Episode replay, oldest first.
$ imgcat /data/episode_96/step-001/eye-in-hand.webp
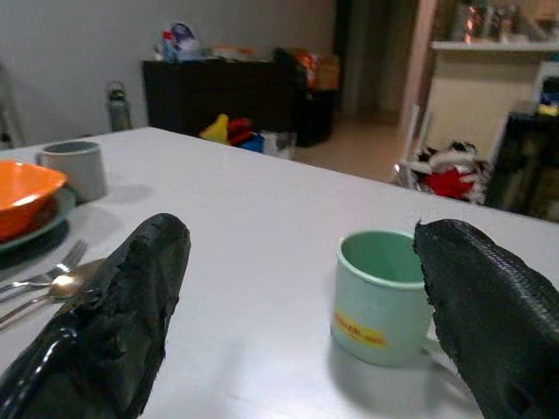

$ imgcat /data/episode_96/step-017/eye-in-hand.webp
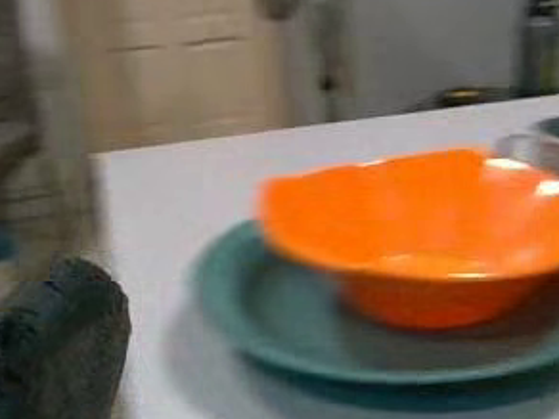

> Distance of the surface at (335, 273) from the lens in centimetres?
36.6
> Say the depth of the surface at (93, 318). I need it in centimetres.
9.1
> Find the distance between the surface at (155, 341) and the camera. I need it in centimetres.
41.2
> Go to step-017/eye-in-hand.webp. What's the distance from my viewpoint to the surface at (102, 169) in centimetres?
76.3
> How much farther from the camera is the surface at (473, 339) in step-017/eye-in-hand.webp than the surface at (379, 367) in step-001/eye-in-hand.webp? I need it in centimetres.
10.6
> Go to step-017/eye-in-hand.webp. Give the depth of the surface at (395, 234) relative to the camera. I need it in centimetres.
45.2
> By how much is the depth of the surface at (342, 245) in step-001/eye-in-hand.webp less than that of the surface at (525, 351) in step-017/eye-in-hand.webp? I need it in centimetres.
7.9
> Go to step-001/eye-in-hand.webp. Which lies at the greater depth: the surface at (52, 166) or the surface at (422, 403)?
surface at (52, 166)
